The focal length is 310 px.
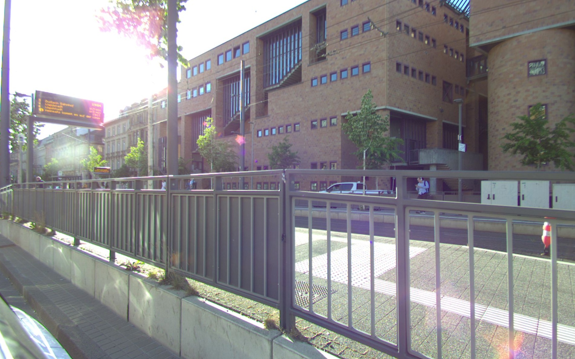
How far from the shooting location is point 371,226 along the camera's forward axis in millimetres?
11292

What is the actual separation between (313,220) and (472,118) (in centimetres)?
3361

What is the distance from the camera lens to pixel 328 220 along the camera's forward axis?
13.0 meters

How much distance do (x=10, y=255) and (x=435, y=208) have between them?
13.9m

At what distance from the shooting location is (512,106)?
2428 centimetres

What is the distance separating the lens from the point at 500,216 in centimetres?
1159

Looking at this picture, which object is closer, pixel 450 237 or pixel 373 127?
pixel 450 237

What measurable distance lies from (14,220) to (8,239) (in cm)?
47

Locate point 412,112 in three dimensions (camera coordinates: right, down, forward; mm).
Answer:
(12002, -6262, 29824)

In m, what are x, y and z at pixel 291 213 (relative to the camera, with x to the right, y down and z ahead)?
(0.18, 1.57, 14.71)

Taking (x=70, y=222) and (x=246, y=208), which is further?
(x=246, y=208)

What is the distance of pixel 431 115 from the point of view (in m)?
31.8

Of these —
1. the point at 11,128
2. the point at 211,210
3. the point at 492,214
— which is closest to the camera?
the point at 492,214

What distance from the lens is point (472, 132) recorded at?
123ft

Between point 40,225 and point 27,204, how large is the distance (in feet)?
5.51

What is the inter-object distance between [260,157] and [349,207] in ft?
76.6

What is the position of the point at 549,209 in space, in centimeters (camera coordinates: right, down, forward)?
(904, 102, 1072)

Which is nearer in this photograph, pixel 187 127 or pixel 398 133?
pixel 398 133

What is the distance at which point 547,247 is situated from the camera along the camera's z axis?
633 cm

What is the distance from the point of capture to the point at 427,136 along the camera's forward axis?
109 ft

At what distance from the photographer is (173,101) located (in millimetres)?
3045

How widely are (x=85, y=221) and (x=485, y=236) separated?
32.4ft

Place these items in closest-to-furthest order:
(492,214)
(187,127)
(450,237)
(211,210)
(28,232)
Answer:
(28,232) < (450,237) < (492,214) < (211,210) < (187,127)
